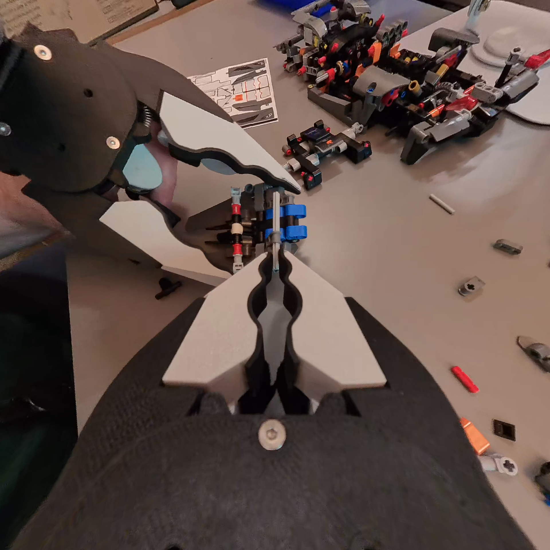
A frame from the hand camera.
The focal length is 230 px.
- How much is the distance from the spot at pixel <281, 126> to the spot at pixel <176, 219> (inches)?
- 6.8 in
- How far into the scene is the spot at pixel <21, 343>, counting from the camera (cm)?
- 19.2 cm
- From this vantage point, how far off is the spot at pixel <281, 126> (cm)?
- 27.6 cm
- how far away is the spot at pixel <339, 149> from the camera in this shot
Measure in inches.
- 9.0 in
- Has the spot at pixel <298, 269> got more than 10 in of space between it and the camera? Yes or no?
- No
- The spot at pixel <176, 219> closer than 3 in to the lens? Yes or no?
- No
